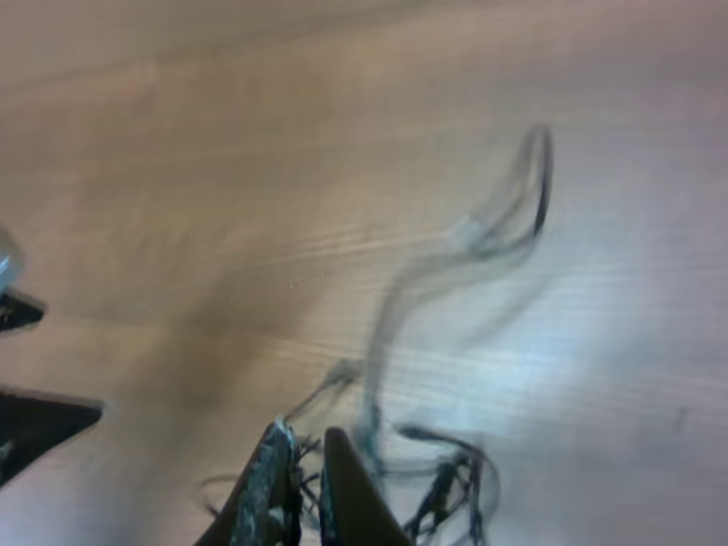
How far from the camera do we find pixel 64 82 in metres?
0.73

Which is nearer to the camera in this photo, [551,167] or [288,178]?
[551,167]

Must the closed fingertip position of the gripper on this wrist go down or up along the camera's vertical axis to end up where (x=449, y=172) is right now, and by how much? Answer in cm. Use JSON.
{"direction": "up", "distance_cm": 13.5}

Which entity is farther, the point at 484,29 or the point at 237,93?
the point at 237,93

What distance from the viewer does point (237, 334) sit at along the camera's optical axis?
54.3 cm

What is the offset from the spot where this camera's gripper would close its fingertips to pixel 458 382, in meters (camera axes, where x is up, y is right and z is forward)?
(-0.066, 0.094, 0.365)

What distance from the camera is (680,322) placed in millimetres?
414

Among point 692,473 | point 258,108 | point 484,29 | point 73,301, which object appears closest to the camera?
point 692,473

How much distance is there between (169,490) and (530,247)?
0.46 meters

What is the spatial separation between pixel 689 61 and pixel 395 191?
0.28 metres

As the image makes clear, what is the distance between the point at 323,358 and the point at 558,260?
0.791ft

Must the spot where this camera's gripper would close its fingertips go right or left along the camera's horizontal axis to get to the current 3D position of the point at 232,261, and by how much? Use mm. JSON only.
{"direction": "left", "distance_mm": 144}

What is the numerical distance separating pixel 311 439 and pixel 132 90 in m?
0.54

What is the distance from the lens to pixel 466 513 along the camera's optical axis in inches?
17.19

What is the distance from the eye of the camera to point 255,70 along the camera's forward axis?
605 millimetres

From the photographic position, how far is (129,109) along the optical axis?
26.24 inches

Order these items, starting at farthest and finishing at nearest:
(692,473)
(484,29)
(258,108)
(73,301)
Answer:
1. (73,301)
2. (258,108)
3. (484,29)
4. (692,473)

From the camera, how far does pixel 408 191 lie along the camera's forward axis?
0.51 m

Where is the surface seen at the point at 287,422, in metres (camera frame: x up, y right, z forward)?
(-0.154, -0.080, 0.504)

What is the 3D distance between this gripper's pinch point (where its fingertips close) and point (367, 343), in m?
0.40

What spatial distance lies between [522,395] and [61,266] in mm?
612

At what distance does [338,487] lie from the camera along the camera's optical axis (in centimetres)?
6.9

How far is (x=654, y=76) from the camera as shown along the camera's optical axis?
456 mm

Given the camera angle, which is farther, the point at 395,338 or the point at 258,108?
the point at 258,108

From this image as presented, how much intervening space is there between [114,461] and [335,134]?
0.47m

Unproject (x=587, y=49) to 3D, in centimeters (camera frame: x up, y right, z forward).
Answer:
(21.0, 20.9, 47.8)

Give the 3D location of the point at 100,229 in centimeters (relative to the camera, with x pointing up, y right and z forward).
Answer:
(5.9, -36.1, 64.3)
